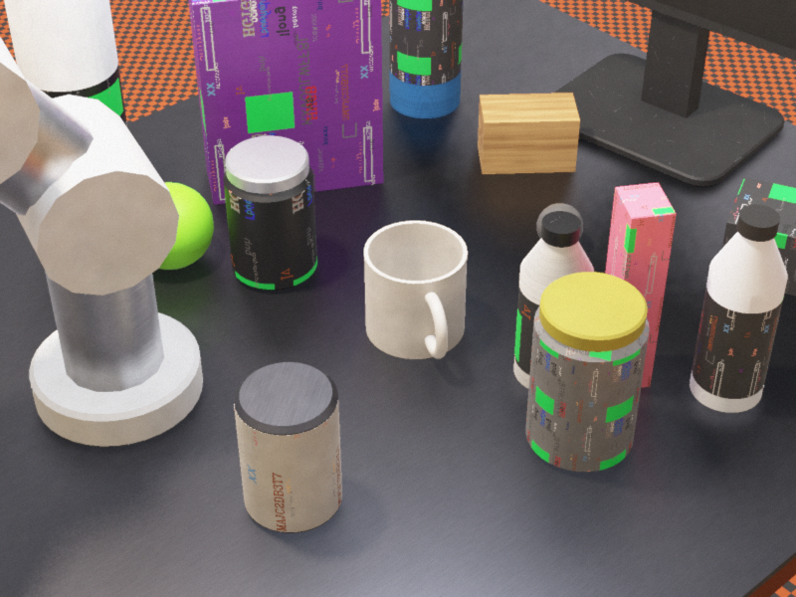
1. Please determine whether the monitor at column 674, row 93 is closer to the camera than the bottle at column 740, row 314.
No
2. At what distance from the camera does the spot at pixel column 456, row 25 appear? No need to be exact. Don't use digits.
One thousand four hundred twenty-six millimetres
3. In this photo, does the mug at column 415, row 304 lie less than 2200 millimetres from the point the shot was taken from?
Yes
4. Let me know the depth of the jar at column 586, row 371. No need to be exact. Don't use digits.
One thousand eight millimetres
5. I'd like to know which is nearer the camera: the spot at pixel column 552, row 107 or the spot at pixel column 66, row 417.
The spot at pixel column 66, row 417
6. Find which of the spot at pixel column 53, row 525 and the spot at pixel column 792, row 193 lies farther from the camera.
The spot at pixel column 792, row 193
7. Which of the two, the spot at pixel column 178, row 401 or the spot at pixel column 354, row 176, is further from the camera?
The spot at pixel column 354, row 176
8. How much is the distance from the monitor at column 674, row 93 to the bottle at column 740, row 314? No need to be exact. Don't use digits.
Four hundred forty-seven millimetres
